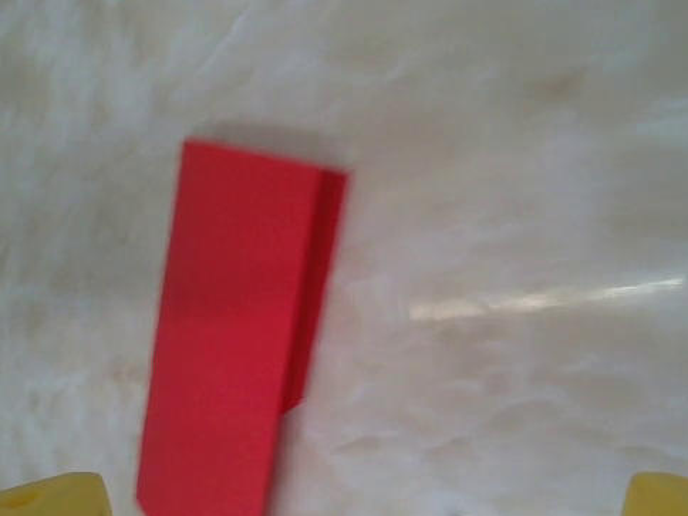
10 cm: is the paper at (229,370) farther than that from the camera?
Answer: yes
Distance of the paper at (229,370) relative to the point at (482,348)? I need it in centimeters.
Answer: I get 10.2 cm.
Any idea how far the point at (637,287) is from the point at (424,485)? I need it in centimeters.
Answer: Somewhere around 10.3 cm.
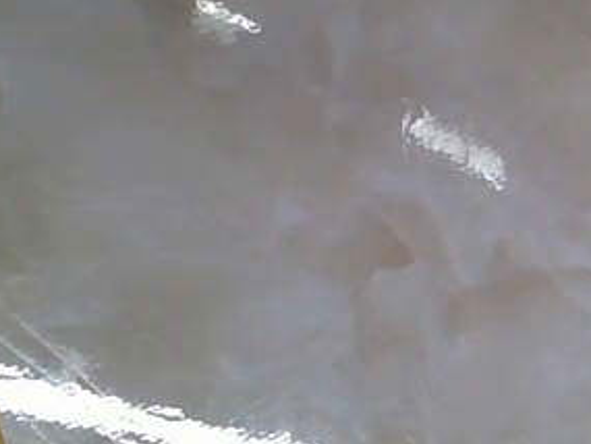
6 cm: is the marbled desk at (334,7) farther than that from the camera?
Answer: yes
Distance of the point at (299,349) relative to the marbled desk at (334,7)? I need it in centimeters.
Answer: I get 5.8 cm.
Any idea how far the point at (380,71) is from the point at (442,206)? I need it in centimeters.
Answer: Somewhere around 2.7 cm.
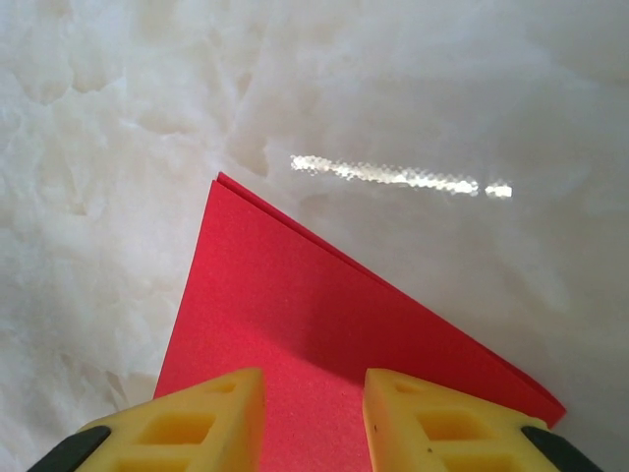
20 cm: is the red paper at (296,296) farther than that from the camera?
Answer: no
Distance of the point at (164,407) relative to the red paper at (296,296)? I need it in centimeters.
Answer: I get 4.0 cm.
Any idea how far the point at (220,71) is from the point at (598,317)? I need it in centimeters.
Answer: Somewhere around 9.8 cm.
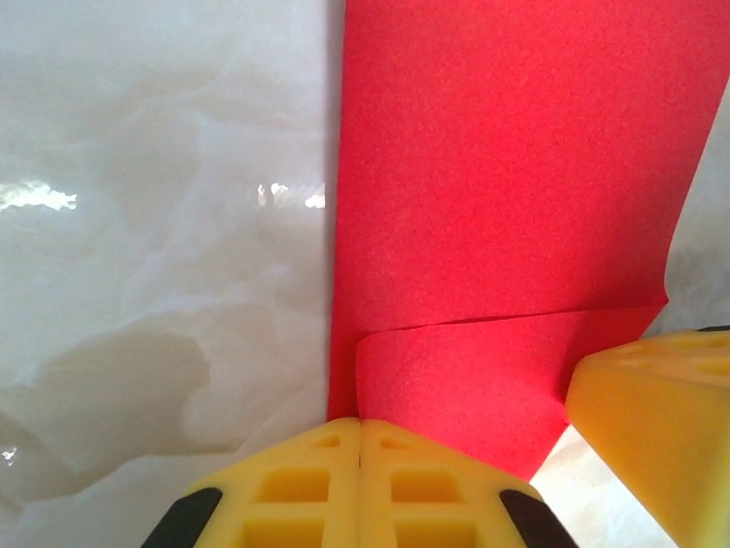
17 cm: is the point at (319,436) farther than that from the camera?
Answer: no
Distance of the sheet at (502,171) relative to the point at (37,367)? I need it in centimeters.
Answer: I get 9.0 cm.
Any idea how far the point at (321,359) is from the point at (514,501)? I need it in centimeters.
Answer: Somewhere around 4.2 cm.
